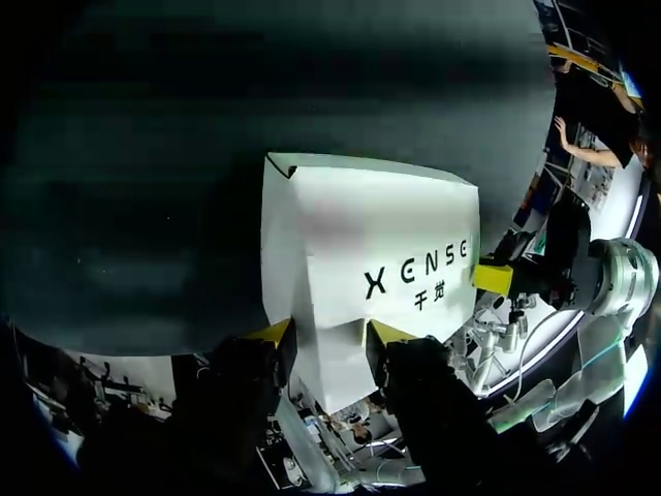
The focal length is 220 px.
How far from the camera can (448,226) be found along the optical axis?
14.5 centimetres

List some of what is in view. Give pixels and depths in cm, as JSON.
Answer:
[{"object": "lid", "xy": [362, 247], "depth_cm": 10.1}]

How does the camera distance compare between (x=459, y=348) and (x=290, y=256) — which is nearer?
(x=290, y=256)

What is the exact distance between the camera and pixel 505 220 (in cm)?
43.1

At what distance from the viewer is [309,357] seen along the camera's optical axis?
10.9 centimetres

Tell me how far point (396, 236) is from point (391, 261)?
0.014 meters

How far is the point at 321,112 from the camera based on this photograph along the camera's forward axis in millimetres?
118

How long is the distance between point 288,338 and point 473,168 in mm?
282

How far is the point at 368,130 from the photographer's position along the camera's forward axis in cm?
14.0

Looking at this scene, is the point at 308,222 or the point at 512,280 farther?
the point at 512,280

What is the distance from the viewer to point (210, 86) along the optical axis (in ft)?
0.261

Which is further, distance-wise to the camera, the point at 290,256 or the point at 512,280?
the point at 512,280

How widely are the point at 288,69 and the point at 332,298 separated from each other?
0.124 meters

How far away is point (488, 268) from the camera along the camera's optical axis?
5.97 inches

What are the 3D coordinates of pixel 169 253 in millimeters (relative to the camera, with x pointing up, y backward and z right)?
(-8, -124, -116)

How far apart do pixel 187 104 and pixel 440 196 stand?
0.168 meters

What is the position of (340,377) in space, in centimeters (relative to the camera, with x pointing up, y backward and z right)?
(-7.8, -10.9, 0.5)

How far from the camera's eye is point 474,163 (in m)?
0.222
